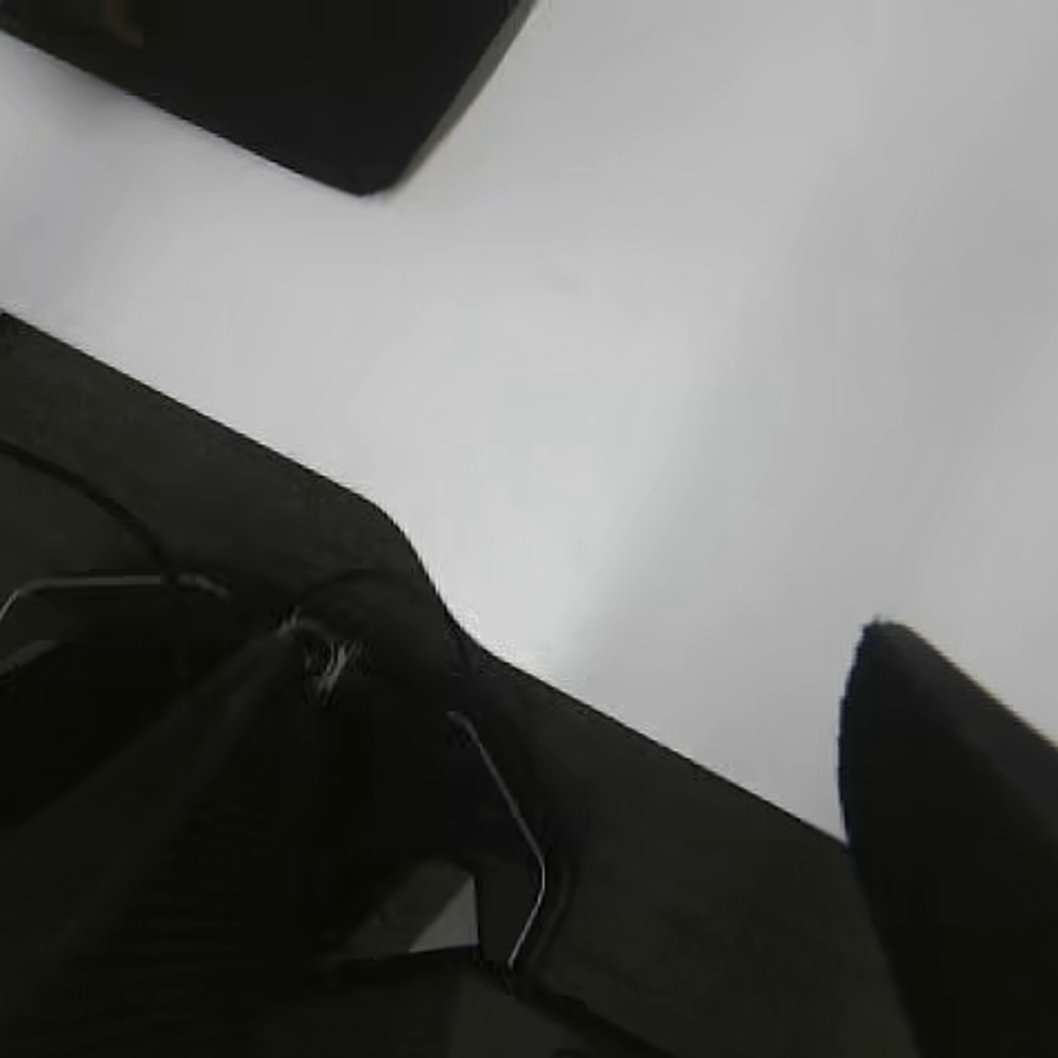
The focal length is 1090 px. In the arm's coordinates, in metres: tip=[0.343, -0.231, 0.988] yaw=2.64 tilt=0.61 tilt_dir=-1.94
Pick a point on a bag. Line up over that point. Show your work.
Bag: at (301, 92)
Where the gripper would land: (633, 697)
Error right in the image ≈ -0.094 m
Error up in the image ≈ 0.177 m
Image right, in the arm's axes = (cos(yaw), sin(yaw)) = (cos(2.64), sin(2.64)) = (-0.877, 0.481)
Image up, in the arm's axes = (-sin(yaw), cos(yaw)) = (-0.481, -0.877)
Move = error right * image right + error up * image up = -0.094 * (-0.877, 0.481) + 0.177 * (-0.481, -0.877) = (-0.003, -0.200) m
Target = tip + move = (0.343, -0.231) + (-0.003, -0.200) = (0.340, -0.431) m
Distance to move = sqrt((-0.003)^2 + (-0.200)^2) = 0.200 m
Lined up to begin with (within 0.02 m)? 0.200 >= 0.02, so no
